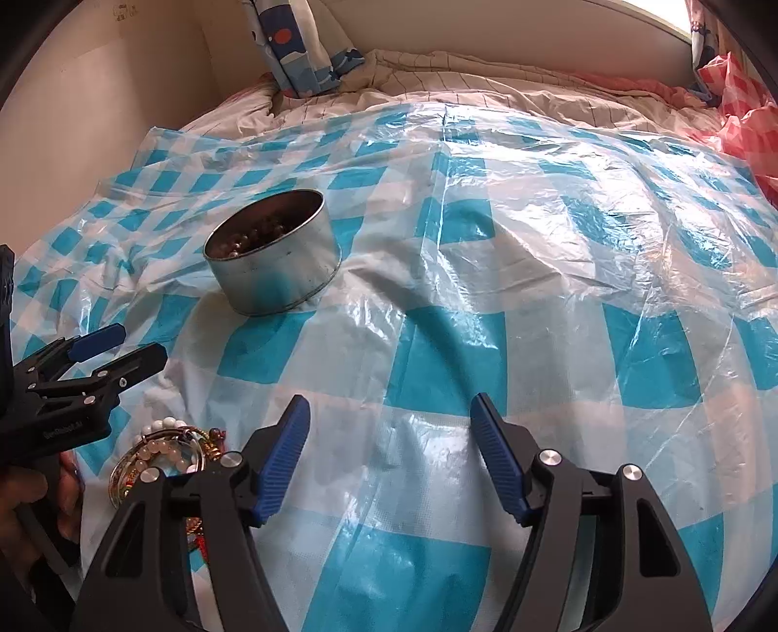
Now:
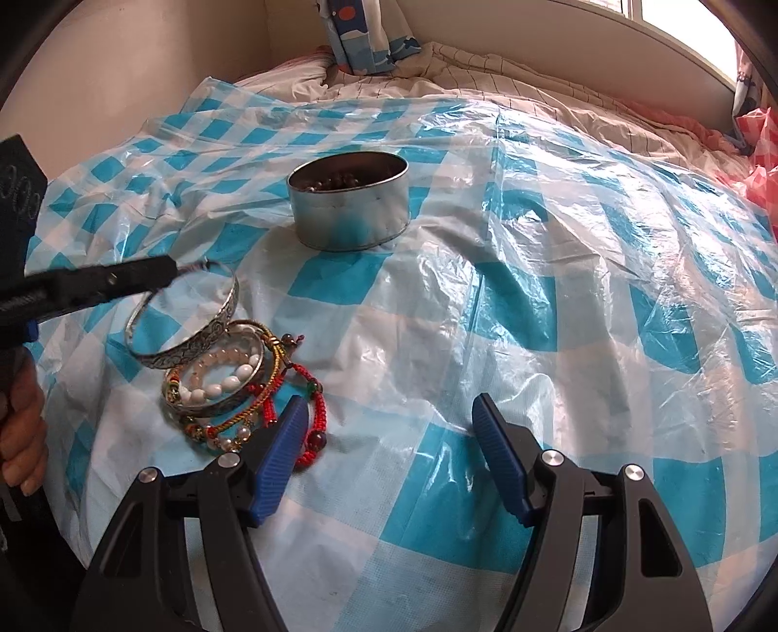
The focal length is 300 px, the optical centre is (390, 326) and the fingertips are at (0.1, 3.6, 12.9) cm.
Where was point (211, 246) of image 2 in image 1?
[154, 322]
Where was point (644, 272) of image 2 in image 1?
[622, 277]
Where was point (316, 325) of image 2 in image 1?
[242, 410]
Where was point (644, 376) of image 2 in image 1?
[619, 440]
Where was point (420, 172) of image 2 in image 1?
[353, 199]
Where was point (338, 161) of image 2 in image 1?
[259, 209]
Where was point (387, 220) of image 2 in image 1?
[311, 270]
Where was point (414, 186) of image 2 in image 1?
[345, 219]
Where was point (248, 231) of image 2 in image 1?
[182, 302]
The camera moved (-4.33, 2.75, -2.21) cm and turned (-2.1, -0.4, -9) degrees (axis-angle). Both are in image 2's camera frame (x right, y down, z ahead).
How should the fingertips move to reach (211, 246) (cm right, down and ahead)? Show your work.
In image 1: (154, 322)
Lens distortion: too large to triangulate
Depth by eye ≈ 22.6 cm
Right of the camera ≈ -15.9 cm
Down from the camera ≈ -7.1 cm
From the fingertips = (right, down, depth) - fingertips = (-15.9, -7.1, 22.6) - (0.1, 3.6, 12.9) = (-16.0, -10.7, 9.7) cm
Between the fingers? no
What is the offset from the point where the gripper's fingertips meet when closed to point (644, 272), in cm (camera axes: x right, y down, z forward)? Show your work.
In image 1: (622, 277)
Lens distortion: too large to triangulate
Depth by eye ≈ 15.1 cm
Right of the camera ≈ 17.8 cm
Down from the camera ≈ -3.8 cm
From the fingertips = (right, down, depth) - fingertips = (17.8, -3.8, 15.1) - (0.1, 3.6, 12.9) = (17.7, -7.4, 2.2) cm
Between the fingers? no
